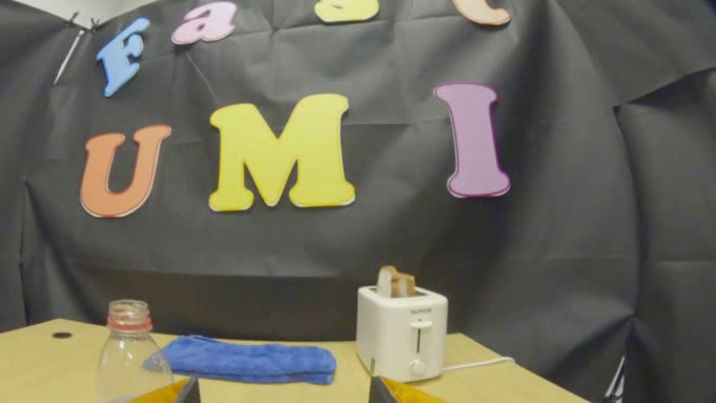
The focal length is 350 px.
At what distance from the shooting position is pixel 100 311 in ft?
2.388

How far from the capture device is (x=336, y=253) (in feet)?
2.457

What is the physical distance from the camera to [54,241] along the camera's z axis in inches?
30.12

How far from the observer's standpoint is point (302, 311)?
2.432 ft

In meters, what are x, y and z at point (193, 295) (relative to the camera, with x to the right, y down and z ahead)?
(-0.401, 0.261, 0.732)

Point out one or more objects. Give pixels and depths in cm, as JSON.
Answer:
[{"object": "bottle", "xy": [127, 356], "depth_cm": 16.4}]

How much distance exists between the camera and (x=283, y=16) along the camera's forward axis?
94.0cm

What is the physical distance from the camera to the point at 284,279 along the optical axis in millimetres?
739

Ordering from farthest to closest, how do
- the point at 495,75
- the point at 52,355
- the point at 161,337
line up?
the point at 495,75, the point at 161,337, the point at 52,355

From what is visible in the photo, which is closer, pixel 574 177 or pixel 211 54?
pixel 574 177

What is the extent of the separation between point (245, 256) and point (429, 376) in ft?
1.668

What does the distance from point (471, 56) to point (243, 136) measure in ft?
2.226

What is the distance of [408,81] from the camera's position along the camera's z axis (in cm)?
83.8

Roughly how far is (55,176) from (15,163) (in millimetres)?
219

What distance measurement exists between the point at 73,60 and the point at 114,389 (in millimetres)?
1697

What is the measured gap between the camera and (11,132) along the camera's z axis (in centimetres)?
73.4

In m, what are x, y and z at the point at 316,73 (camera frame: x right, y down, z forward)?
(-0.098, -0.406, 0.875)
